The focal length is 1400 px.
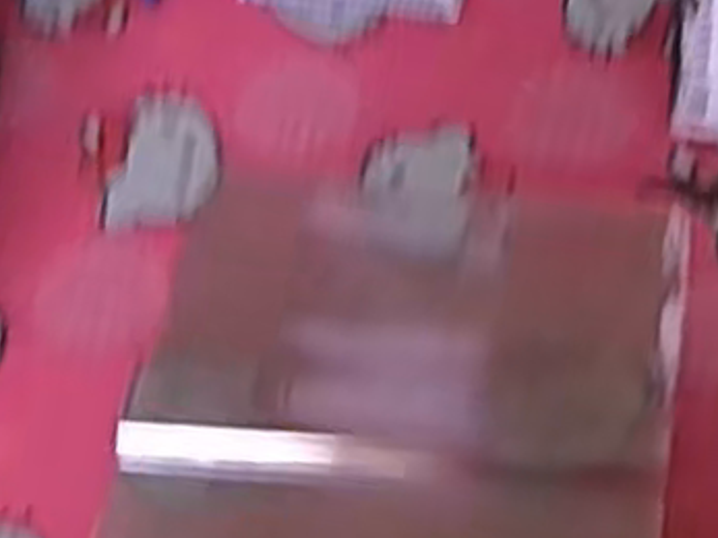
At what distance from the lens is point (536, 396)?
0.678m

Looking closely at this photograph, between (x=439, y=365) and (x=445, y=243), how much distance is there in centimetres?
6.6

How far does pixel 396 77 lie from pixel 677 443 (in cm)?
25.9

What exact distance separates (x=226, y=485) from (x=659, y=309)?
8.83 inches

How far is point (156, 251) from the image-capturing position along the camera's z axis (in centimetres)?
74.2

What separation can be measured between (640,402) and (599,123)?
15.9cm

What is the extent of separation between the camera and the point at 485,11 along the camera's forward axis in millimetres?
783

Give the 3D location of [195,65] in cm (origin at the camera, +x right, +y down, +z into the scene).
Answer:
(-9.2, -11.6, 79.7)

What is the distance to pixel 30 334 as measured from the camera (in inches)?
28.46

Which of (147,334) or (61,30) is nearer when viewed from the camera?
(147,334)

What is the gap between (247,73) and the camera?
2.589ft

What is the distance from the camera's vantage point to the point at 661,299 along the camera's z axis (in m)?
0.686

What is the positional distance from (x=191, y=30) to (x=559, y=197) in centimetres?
24.3

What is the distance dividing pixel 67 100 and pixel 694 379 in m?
0.379

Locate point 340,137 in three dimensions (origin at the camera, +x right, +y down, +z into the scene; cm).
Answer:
(-1.0, -7.1, 75.4)

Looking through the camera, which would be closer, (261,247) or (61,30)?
(261,247)

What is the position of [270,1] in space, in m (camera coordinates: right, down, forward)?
(-0.051, -0.154, 0.802)

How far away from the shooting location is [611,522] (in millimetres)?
637

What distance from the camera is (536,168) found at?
2.392 ft

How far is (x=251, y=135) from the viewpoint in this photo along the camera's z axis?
76.5 cm
